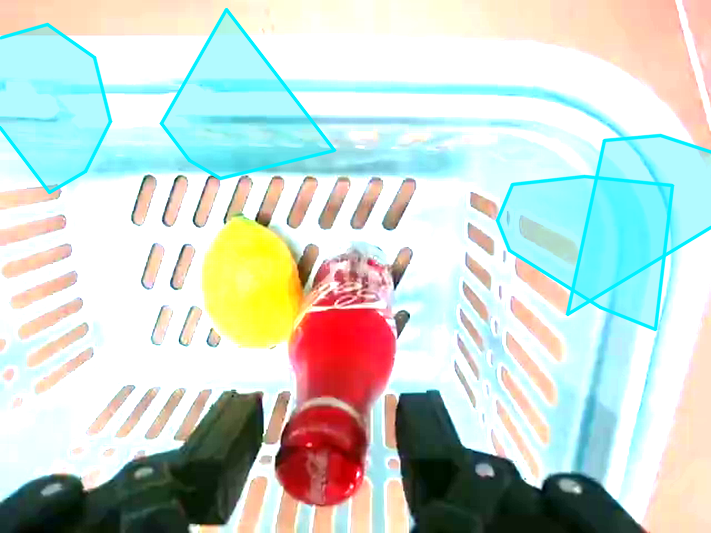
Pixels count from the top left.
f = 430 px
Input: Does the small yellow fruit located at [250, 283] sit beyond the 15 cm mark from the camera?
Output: yes
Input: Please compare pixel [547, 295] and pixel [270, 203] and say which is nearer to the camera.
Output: pixel [547, 295]
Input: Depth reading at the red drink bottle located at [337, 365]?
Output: approximately 17 cm
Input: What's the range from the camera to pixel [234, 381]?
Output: approximately 32 cm
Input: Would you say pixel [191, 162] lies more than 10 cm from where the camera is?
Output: yes
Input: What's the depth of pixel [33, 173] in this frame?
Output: approximately 25 cm
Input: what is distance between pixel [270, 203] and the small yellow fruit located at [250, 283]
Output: approximately 7 cm
